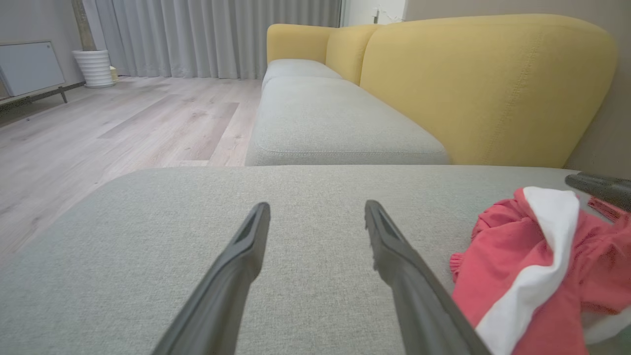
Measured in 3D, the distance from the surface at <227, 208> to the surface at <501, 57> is 0.71 m.
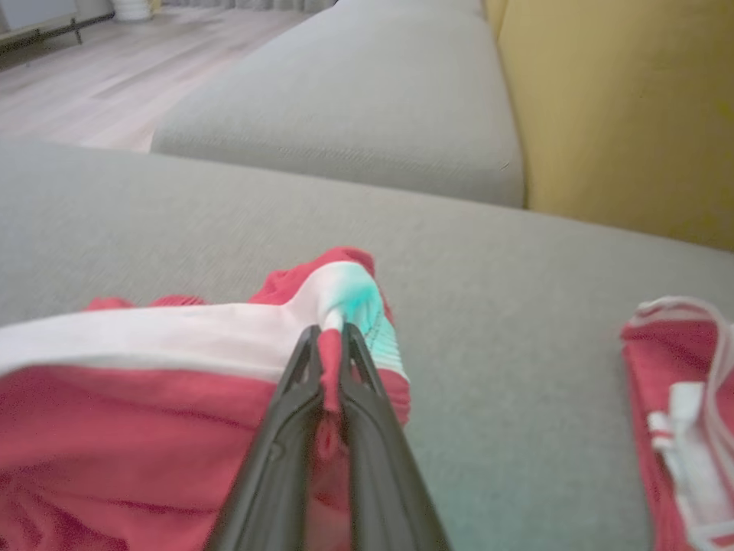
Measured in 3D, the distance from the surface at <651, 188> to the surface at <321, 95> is 0.44 m.
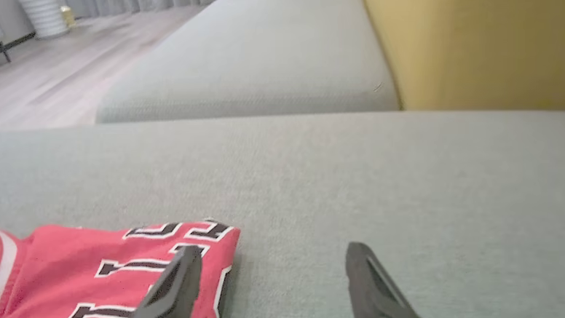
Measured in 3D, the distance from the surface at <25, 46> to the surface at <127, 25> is 0.84 m.
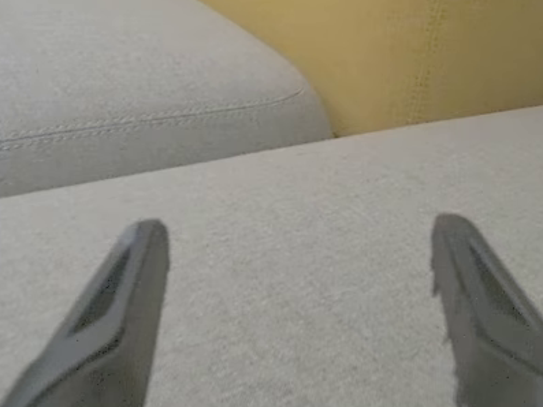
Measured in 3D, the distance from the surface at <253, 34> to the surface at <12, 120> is 0.31 m.
